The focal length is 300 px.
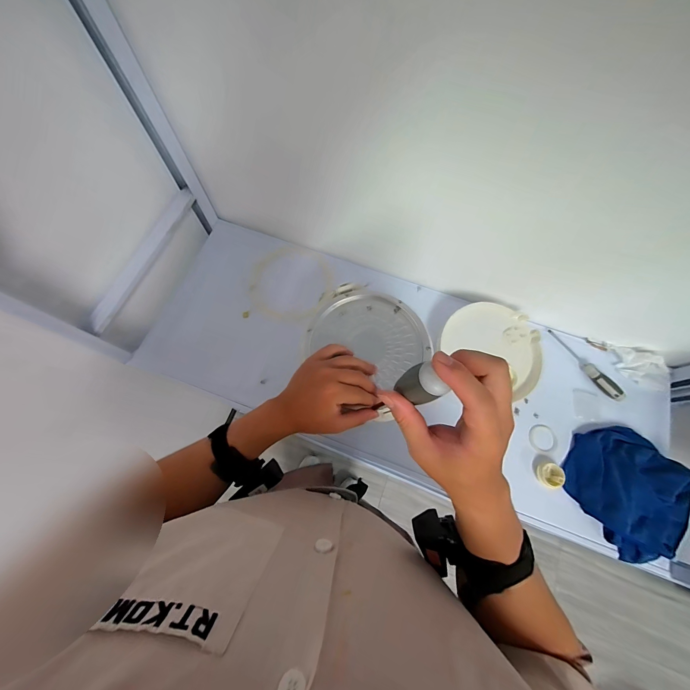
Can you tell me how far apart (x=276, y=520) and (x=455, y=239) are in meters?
0.731

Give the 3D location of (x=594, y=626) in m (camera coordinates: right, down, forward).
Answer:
(1.090, 1.231, 1.330)

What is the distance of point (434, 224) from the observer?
2.540ft

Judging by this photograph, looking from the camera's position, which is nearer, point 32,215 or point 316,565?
point 316,565

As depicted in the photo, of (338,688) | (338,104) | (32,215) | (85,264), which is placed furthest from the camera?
(338,104)

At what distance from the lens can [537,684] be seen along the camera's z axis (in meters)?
0.254

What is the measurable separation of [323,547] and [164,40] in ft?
2.321

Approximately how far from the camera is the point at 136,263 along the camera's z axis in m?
0.609

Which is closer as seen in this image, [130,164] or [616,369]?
[130,164]

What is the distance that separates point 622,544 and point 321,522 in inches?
23.17

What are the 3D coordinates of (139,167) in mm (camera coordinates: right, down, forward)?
(-388, -335, 574)

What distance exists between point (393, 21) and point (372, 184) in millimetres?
278

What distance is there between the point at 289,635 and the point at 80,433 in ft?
1.446

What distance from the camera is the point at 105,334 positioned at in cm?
62.9

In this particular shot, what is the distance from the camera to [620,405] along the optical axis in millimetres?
634

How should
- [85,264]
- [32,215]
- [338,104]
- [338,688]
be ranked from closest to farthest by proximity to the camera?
[338,688]
[32,215]
[85,264]
[338,104]

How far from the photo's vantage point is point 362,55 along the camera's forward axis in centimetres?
58.2

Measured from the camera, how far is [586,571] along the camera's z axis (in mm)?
1437

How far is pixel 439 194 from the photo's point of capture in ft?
2.455

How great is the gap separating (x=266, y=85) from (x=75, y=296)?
51.6 cm

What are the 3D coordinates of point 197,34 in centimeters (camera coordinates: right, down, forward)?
(-22.6, -47.6, 46.7)

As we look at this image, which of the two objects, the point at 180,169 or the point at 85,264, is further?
the point at 180,169

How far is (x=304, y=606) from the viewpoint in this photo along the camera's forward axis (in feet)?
0.682
